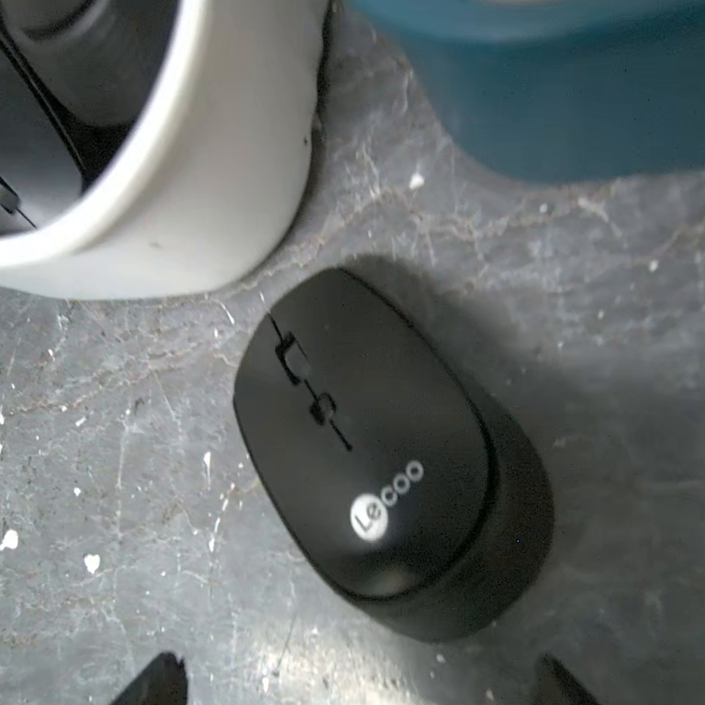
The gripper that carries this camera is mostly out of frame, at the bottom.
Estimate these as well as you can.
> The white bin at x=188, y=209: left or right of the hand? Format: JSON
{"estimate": "left"}
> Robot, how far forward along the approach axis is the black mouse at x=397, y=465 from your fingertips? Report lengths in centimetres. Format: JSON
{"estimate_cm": 2.4}
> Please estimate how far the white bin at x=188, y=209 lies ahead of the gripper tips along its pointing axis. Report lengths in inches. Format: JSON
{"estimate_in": 2.3}
